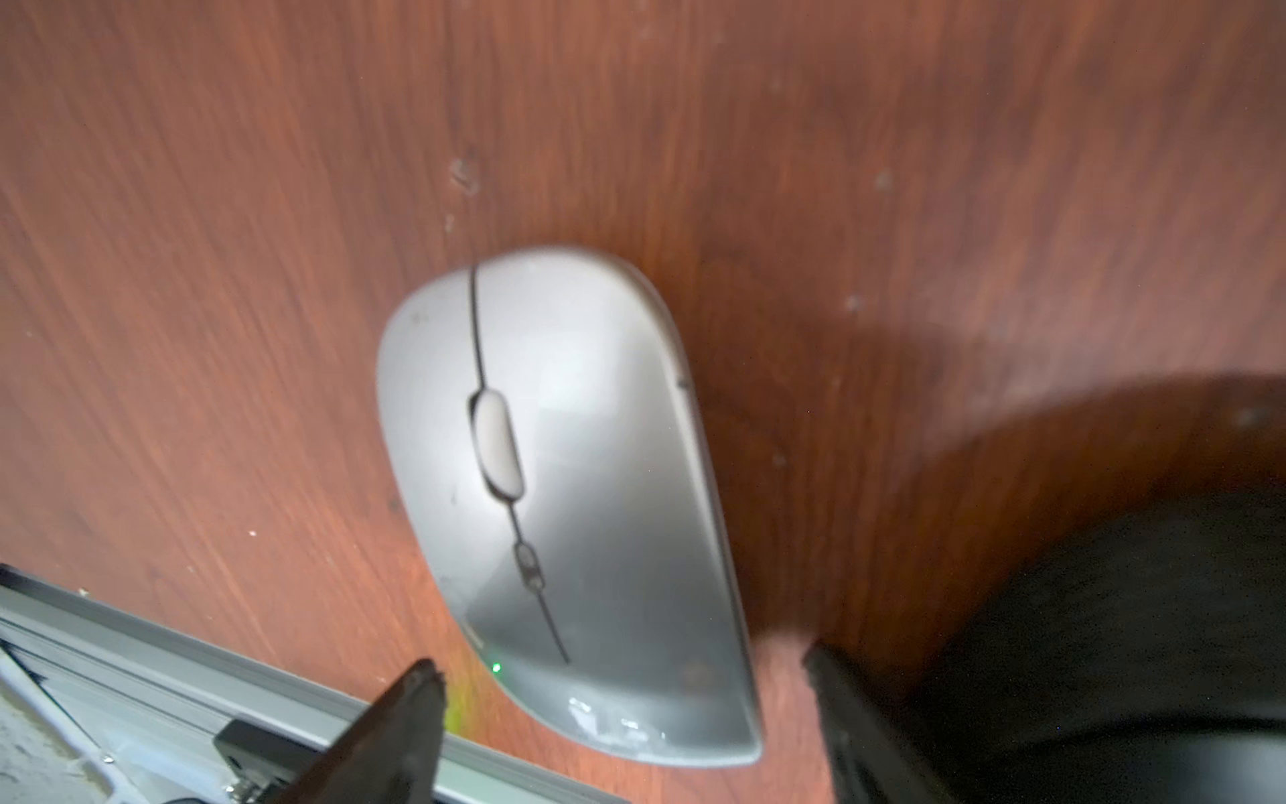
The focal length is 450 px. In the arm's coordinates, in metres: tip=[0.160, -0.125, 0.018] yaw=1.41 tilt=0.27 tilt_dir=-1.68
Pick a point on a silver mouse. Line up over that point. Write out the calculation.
Silver mouse: pixel (557, 487)
Where the gripper would land: (633, 668)
Error right in the picture ≈ -0.010 m
Error up in the picture ≈ 0.045 m
Picture right, in the arm's axes = (cos(yaw), sin(yaw)) = (cos(1.41), sin(1.41)) = (0.160, 0.987)
Picture up, in the arm's axes = (-sin(yaw), cos(yaw)) = (-0.987, 0.160)
Move = error right * picture right + error up * picture up = -0.010 * (0.160, 0.987) + 0.045 * (-0.987, 0.160) = (-0.046, -0.003) m
Goal = tip + move = (0.160, -0.125) + (-0.046, -0.003) = (0.114, -0.128) m
Distance to move = sqrt((-0.046)^2 + (-0.003)^2) = 0.046 m
Already lined up (within 0.02 m)? 0.046 >= 0.02, so no
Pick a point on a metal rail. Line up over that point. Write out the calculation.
Metal rail: pixel (138, 661)
Where the gripper would land: (633, 668)
Error right in the picture ≈ -0.257 m
Error up in the picture ≈ -0.115 m
Picture right, in the arm's axes = (cos(yaw), sin(yaw)) = (cos(1.41), sin(1.41)) = (0.160, 0.987)
Picture up, in the arm's axes = (-sin(yaw), cos(yaw)) = (-0.987, 0.160)
Move = error right * picture right + error up * picture up = -0.257 * (0.160, 0.987) + (-0.115) * (-0.987, 0.160) = (0.072, -0.272) m
Goal = tip + move = (0.160, -0.125) + (0.072, -0.272) = (0.232, -0.397) m
Distance to move = sqrt(0.072^2 + (-0.272)^2) = 0.281 m
Already lined up (within 0.02 m)? 0.281 >= 0.02, so no
